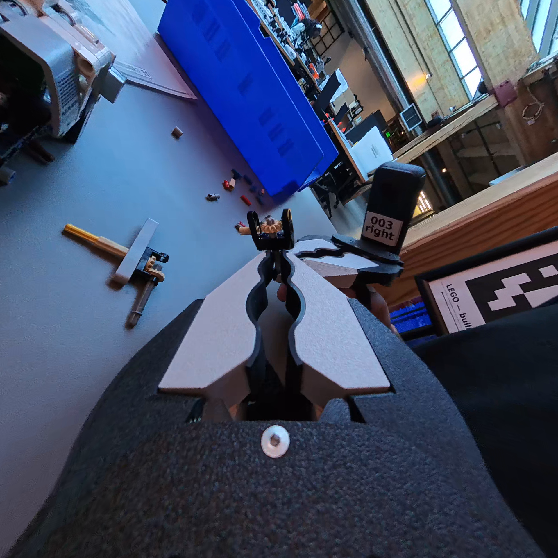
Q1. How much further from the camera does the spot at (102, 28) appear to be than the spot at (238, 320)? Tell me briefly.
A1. My estimate is 14.3 centimetres.

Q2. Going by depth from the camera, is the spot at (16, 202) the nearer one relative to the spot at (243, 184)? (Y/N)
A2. Y

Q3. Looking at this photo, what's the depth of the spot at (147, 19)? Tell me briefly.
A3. Its depth is about 31.6 centimetres.

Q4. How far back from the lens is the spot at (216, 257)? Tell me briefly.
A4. Roughly 21.9 centimetres.

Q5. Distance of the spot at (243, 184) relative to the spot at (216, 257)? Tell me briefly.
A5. 15.1 centimetres or so.

